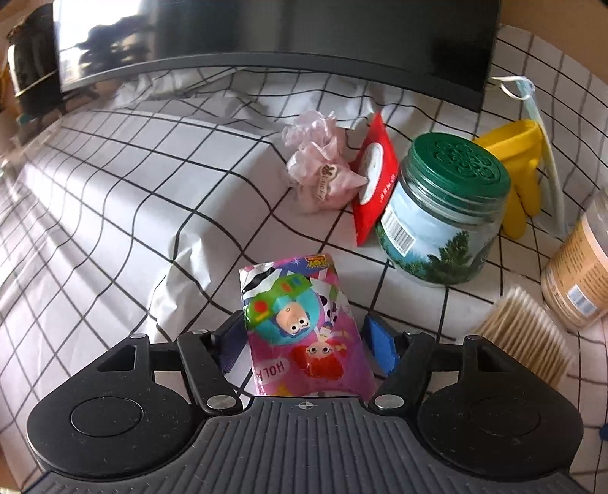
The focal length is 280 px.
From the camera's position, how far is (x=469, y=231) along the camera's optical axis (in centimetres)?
13.8

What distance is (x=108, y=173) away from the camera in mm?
201

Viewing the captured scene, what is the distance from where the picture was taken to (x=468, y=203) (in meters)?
0.130

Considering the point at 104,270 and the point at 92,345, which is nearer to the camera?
the point at 92,345

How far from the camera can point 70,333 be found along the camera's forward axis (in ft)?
0.467

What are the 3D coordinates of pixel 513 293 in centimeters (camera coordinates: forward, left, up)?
(16.7, -15.3, -2.7)

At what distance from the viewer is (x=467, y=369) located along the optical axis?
0.224 feet

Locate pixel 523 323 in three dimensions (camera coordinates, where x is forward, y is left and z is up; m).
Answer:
(0.149, -0.151, -0.046)

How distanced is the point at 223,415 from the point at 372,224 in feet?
0.504

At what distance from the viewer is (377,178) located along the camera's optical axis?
18.4 cm

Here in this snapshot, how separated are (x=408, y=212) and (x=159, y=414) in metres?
0.149

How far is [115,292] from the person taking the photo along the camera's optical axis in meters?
0.163

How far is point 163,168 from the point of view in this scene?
0.195 meters

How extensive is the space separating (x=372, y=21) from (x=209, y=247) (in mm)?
221

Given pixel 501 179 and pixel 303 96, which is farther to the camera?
pixel 303 96

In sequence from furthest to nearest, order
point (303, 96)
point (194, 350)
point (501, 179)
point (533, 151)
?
point (303, 96) → point (533, 151) → point (501, 179) → point (194, 350)

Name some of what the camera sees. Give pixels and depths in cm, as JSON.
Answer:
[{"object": "yellow glove", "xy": [521, 171], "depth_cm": 17.8}, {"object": "monitor", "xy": [265, 34], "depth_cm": 21.4}, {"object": "red packet", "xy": [374, 178], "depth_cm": 18.7}, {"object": "small tissue pack", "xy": [304, 326], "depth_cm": 12.2}, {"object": "pink scrunchie", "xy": [319, 171], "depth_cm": 20.0}]

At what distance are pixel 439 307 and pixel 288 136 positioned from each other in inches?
6.34
